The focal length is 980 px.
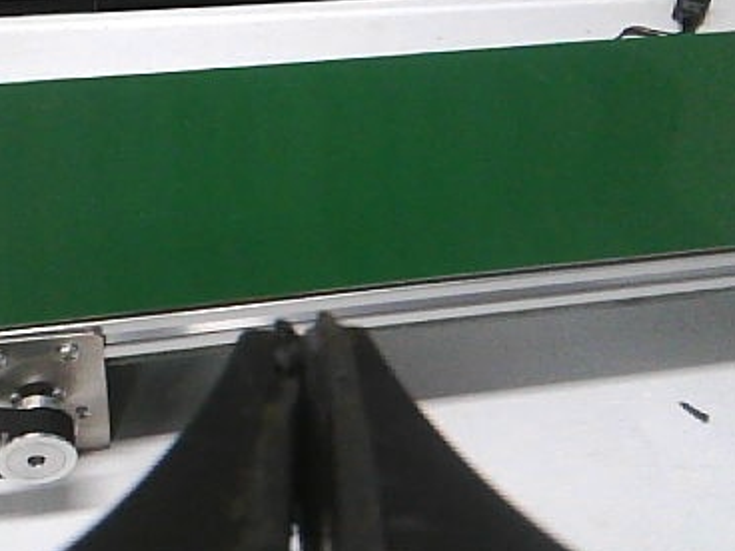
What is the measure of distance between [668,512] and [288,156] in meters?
0.20

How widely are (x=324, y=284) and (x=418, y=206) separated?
0.06 m

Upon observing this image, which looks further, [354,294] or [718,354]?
[718,354]

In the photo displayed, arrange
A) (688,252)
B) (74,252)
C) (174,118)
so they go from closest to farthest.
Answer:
(74,252), (688,252), (174,118)

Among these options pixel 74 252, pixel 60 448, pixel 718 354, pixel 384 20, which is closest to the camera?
pixel 60 448

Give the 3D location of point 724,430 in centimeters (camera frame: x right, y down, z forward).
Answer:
(14.6, 6.2, 42.6)

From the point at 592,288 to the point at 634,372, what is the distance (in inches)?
2.48

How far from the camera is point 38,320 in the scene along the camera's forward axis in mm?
341

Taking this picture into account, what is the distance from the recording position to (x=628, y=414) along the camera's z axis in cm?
42.7

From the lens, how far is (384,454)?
0.09 meters

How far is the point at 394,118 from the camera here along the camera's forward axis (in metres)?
0.44

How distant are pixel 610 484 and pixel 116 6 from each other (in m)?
0.42

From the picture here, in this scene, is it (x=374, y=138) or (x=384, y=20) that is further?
(x=384, y=20)

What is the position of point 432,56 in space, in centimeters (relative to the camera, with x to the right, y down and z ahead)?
(3.2, -10.7, 47.6)

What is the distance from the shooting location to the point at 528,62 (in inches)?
18.90

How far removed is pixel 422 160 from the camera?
16.54 inches

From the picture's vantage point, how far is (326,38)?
0.61 meters

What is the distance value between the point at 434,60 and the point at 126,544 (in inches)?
16.75

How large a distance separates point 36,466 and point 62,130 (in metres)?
0.15

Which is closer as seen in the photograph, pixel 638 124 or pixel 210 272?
pixel 210 272

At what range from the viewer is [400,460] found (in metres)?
0.09

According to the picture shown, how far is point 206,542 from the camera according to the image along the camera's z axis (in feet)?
0.23

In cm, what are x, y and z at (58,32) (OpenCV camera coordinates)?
(-19.2, -15.0, 58.7)
